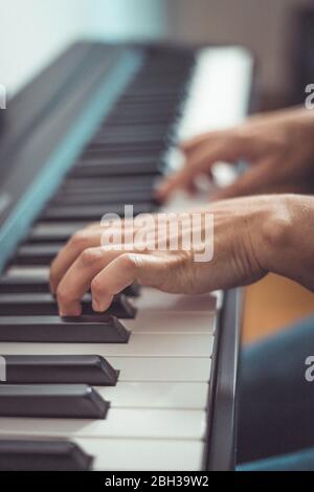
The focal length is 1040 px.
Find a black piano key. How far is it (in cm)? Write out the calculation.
Pixel: (92, 211)
Edges: (42, 216), (155, 206)
Apparent size = sqrt((155 - 42)**2 + (216 - 206)**2) = 113 px
Actual size ~ 7.7 cm
Distance = focal length * actual size / apparent size = 1040 * 7.7 / 113 = 70.9 cm
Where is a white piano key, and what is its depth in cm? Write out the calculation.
Pixel: (143, 454)
Edges: (75, 443), (202, 456)
Apparent size = sqrt((202 - 75)**2 + (456 - 443)**2) = 128 px
Actual size ~ 5.9 cm
Distance = focal length * actual size / apparent size = 1040 * 5.9 / 128 = 47.9 cm
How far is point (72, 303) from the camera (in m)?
0.56
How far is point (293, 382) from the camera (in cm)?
68.1
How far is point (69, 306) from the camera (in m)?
0.56
